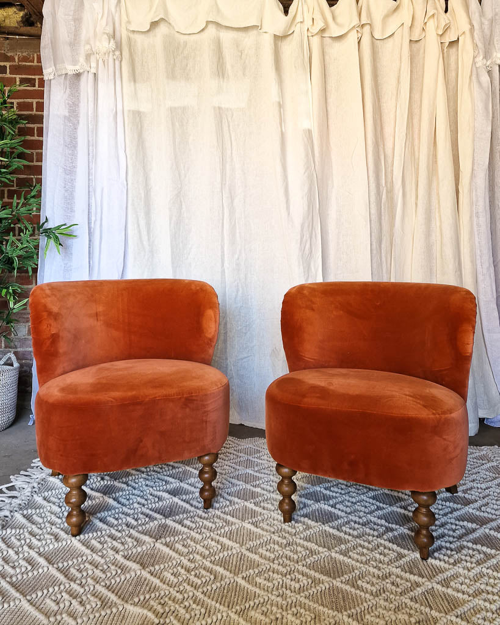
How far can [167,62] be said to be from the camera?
8.39 feet

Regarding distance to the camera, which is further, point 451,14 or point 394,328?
point 451,14

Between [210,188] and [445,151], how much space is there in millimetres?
1313

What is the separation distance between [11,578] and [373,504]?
1197 millimetres

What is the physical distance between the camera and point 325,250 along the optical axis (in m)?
2.62

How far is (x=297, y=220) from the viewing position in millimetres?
2523

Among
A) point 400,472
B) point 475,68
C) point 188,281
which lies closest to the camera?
point 400,472

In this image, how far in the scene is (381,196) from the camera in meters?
2.58

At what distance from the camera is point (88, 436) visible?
1429 millimetres

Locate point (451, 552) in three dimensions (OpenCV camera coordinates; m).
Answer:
(0.61, 0.73, 1.39)

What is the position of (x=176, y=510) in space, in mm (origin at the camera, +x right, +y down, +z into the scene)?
(-265, 717, 1646)

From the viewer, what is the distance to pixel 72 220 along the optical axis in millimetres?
2555

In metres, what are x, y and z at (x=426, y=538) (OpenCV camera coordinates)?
(0.52, 0.67, 1.35)

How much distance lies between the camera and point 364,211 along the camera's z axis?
2.52 m

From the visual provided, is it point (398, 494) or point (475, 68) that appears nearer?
point (398, 494)

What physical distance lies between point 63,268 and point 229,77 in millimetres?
1433

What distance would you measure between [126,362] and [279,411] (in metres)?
0.68

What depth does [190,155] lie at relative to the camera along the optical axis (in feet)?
8.53

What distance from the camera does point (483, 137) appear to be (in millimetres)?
2471

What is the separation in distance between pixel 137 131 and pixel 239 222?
77cm

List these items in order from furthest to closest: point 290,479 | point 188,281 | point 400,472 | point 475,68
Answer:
point 475,68, point 188,281, point 290,479, point 400,472

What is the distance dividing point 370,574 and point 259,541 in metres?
0.35

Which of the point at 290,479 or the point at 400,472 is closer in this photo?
the point at 400,472
